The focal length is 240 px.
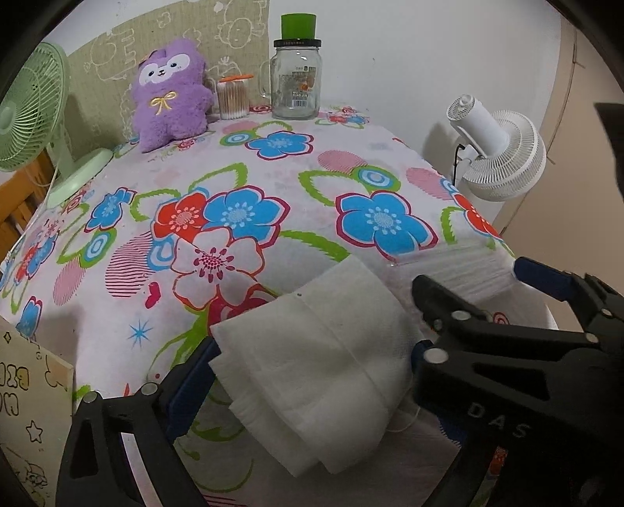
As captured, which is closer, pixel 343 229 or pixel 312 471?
pixel 312 471

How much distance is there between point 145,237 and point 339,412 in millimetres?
188

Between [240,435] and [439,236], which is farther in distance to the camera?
[439,236]

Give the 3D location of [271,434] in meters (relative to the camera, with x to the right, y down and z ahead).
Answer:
(-0.017, 0.064, 0.078)

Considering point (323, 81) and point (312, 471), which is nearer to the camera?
point (312, 471)

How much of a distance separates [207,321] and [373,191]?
0.170 metres

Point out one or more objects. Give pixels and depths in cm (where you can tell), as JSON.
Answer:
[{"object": "white fan", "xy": [494, 152], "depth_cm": 40.5}, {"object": "purple plush toy", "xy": [169, 93], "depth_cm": 23.1}, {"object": "cotton swab tub", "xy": [233, 96], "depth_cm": 30.7}, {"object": "green fan", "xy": [23, 109]}, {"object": "card", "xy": [26, 421]}, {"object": "green lid", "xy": [298, 27]}]

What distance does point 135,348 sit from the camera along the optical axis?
0.108m

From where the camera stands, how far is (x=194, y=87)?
251mm

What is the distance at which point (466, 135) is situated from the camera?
407 millimetres

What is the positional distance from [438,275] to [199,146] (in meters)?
0.319

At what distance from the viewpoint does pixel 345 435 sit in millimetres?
73

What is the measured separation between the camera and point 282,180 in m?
0.207

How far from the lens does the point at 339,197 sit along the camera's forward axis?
0.194m

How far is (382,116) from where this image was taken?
48.5 centimetres

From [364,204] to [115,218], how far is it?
0.802ft

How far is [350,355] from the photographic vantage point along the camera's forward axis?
9.1 centimetres

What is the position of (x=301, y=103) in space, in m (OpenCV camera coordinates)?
(-0.020, -0.258, 0.301)
